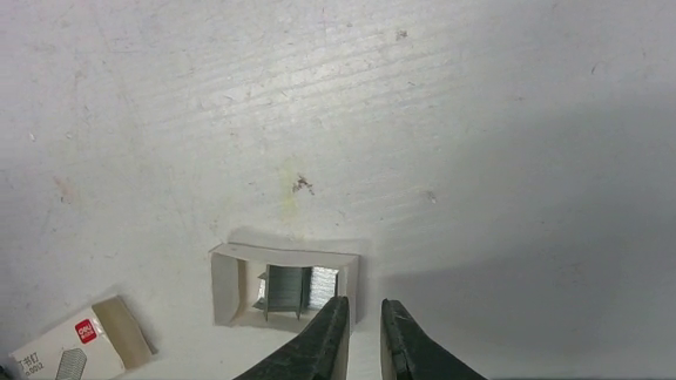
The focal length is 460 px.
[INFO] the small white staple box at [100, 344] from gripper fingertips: 4 in
